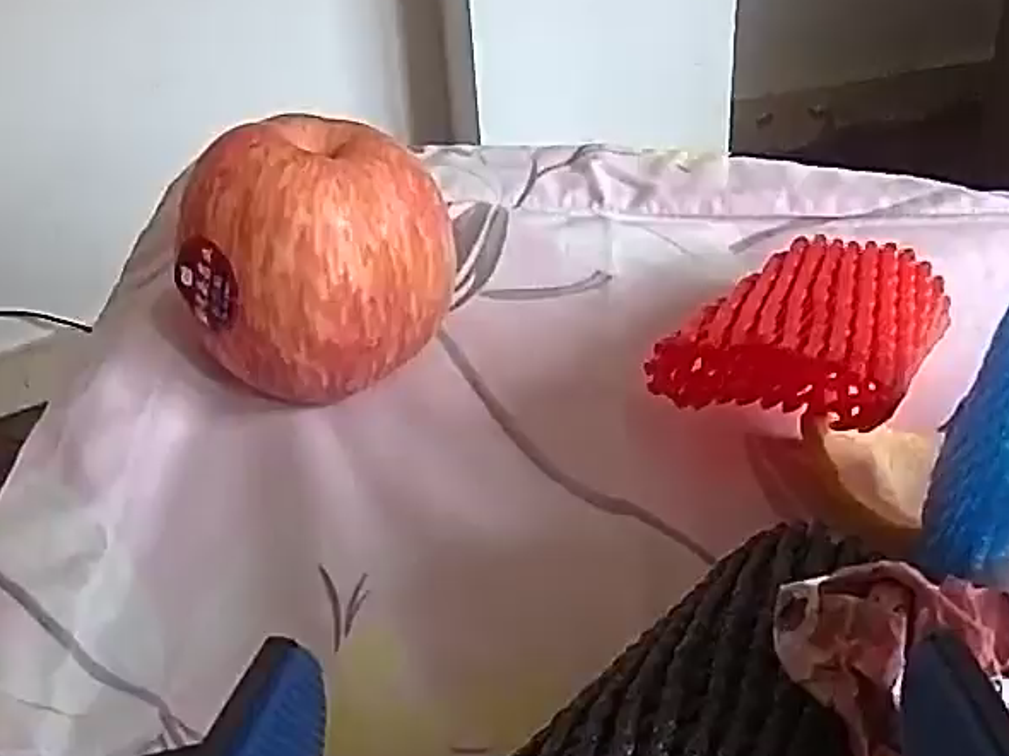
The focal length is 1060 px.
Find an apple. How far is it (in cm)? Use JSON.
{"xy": [317, 245], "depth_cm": 26.3}
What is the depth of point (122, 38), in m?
0.867
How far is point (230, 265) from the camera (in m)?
0.263
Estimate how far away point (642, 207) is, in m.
0.358
